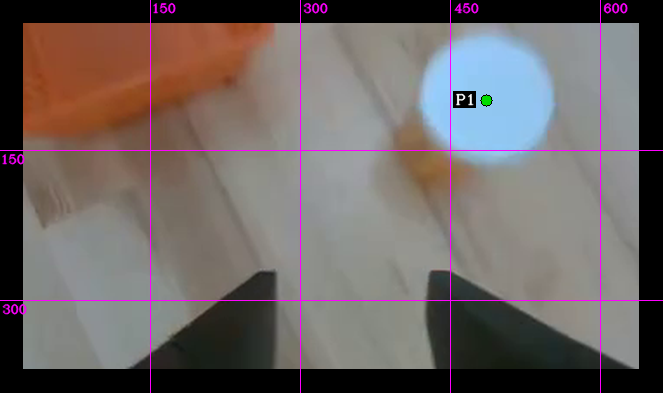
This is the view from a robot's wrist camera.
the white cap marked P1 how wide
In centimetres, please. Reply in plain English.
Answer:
That'd be about 4.4 cm.
